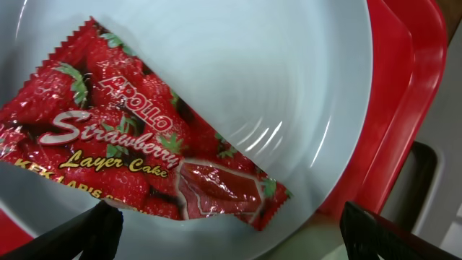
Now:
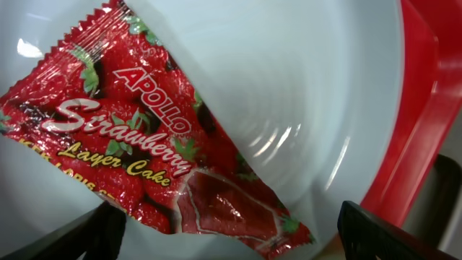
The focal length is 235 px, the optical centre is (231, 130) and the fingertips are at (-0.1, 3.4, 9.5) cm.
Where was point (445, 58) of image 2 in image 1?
[419, 53]
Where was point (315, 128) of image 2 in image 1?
[299, 118]
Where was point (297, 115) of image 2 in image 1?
[281, 106]
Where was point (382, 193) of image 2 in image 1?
[365, 176]
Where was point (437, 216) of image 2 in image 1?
[414, 197]
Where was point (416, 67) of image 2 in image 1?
[392, 62]
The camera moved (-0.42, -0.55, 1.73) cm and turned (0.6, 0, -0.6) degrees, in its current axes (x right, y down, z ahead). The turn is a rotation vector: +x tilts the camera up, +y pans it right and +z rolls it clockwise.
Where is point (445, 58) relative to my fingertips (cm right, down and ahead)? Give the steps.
In image 1: (419, 53)
Lens distortion: small
Without the rotation = (419, 53) rotated by (-0.6, 0, 0.6) degrees = (419, 58)
Shift in x = 419 − 445 = -26 px
Pixels from centre = 419 − 231 = 188 px
Depth = (focal length × move right − pixels from centre × move ahead) ÷ shift = (235 × (-0.42) − 188 × 1.73) ÷ (-26) = (-98.7 − 325.24) ÷ (-26) = -423.94 ÷ (-26) = 16.3 cm
Right of the camera ≈ 15.0 cm
Down from the camera ≈ -5.0 cm
From the fingertips = (right, down, depth) − fingertips = (15.0, -5.0, 16.3) − (-0.1, 3.4, 9.5) = (15.1, -8.4, 6.8) cm
Between the fingers? no
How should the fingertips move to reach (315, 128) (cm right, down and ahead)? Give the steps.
In image 1: (299, 118)
Lens distortion: small
Without the rotation = (299, 118) rotated by (-0.6, 0, 0.6) degrees = (299, 121)
Shift in x = 299 − 315 = -16 px
Pixels from centre = 299 − 231 = 68 px
Depth = (focal length × move right − pixels from centre × move ahead) ÷ shift = (235 × (-0.42) − 68 × 1.73) ÷ (-16) = (-98.7 − 117.64) ÷ (-16) = -216.34 ÷ (-16) = 13.5 cm
Right of the camera = (x − centre x) × depth ÷ focal length = (315 − 231) × 13.5 ÷ 235 = 4.8 cm
Down from the camera = (y − centre y) × depth ÷ focal length = (128 − 130) × 13.5 ÷ 235 = -0.1 cm
From the fingertips = (right, down, depth) − fingertips = (4.8, -0.1, 13.5) − (-0.1, 3.4, 9.5) = (4.9, -3.5, 4.0) cm
Between the fingers? no
